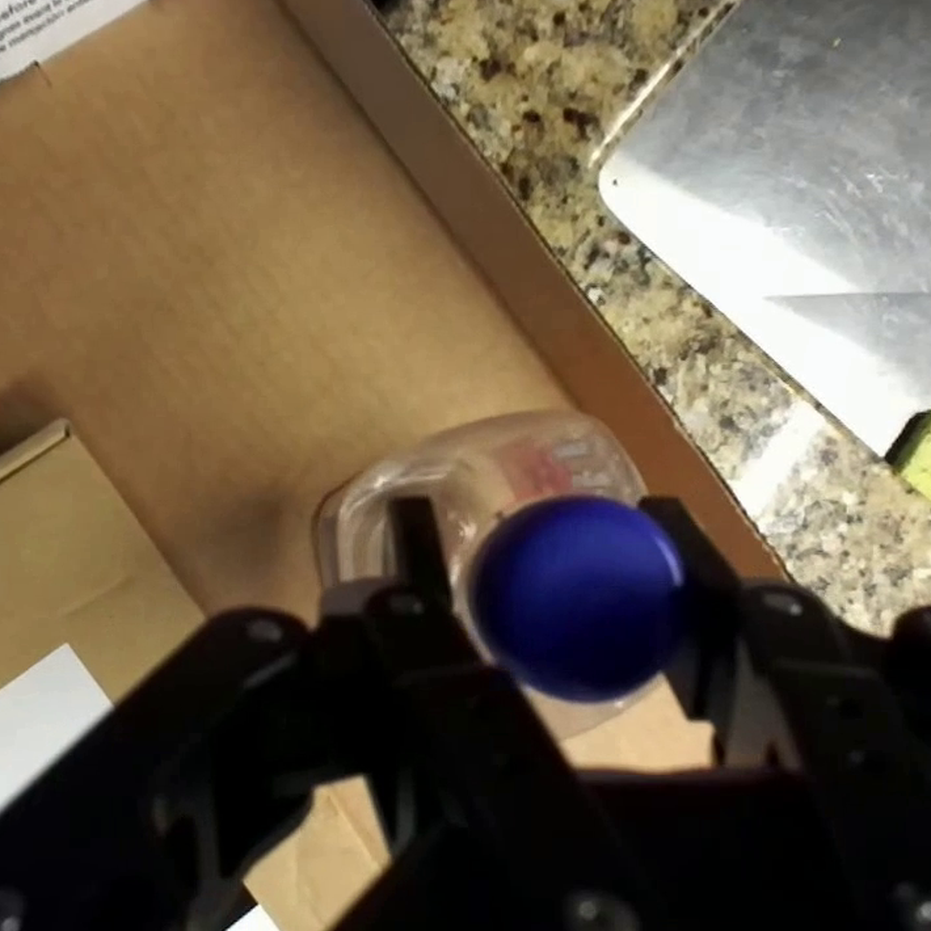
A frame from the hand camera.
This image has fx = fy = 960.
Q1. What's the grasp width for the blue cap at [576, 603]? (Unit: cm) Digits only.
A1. 3.2

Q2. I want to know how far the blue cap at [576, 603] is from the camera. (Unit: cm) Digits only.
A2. 14.5

